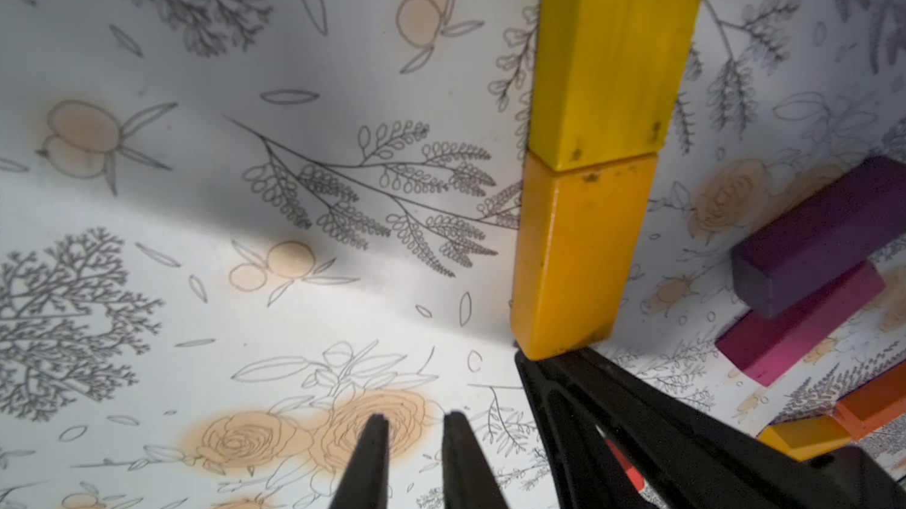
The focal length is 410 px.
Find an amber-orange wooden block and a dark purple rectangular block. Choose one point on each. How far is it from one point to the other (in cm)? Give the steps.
Amber-orange wooden block: pixel (578, 254), depth ≈ 10.8 cm
Dark purple rectangular block: pixel (830, 228), depth ≈ 13.8 cm
Difference across the image ≈ 9.8 cm
Depth difference = 13.8 - 10.8 = 3.0 cm
Straight-line distance = sqrt(difference across the image^2 + depth difference^2) = sqrt(9.8^2 + 3.0^2) = 10.2 cm
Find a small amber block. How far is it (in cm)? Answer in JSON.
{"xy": [805, 437], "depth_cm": 24.4}
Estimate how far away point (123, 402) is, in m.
0.11
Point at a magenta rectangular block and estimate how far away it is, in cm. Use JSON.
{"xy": [805, 324], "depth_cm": 16.2}
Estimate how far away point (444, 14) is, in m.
0.08
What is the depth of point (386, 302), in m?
0.12
